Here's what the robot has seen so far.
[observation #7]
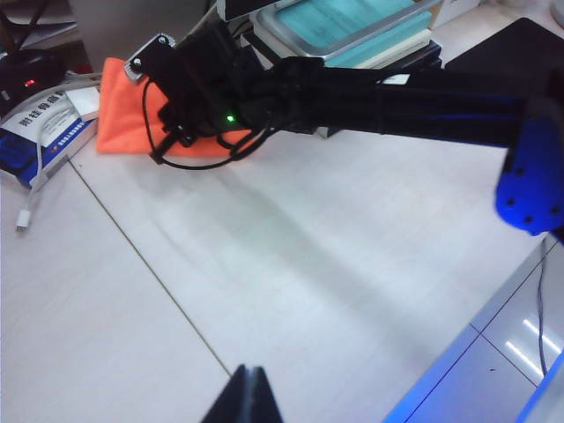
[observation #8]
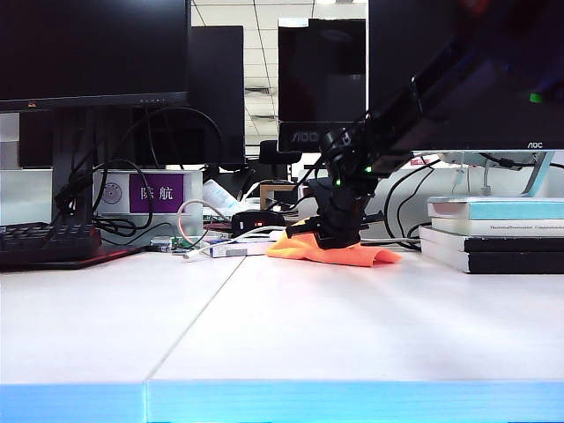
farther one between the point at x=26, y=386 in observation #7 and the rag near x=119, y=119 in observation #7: the rag near x=119, y=119 in observation #7
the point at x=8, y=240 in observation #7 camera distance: 478 millimetres
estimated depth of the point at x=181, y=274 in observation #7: 480 millimetres
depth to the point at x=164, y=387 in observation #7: 413 millimetres
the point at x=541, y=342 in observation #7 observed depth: 1274 millimetres
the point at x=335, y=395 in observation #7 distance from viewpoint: 428 millimetres
